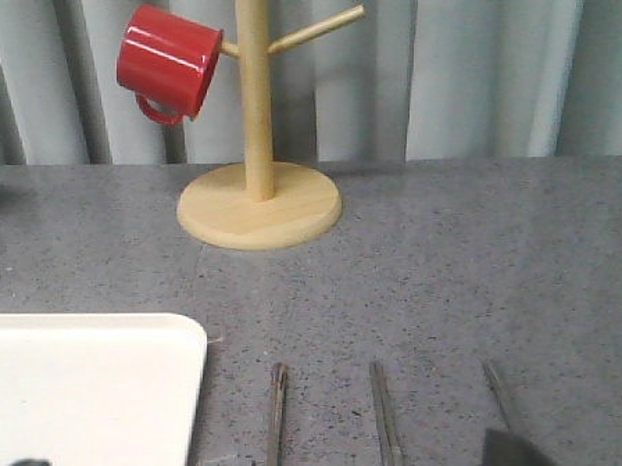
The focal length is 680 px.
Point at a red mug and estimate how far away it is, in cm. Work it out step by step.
Pixel: (170, 52)
Endpoints: (121, 51), (208, 83)
Apparent size = √((208 - 121)² + (83 - 51)²) = 93 px
Real size ≈ 7.0 cm
Depth = focal length · real size / apparent size = 680 · 7.0 / 93 = 51.2 cm
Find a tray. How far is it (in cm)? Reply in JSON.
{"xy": [92, 394], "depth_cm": 43.3}
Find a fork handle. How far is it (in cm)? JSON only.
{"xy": [281, 370], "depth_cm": 44.3}
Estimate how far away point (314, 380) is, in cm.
43.7
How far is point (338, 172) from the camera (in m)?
0.670
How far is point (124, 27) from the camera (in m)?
0.643
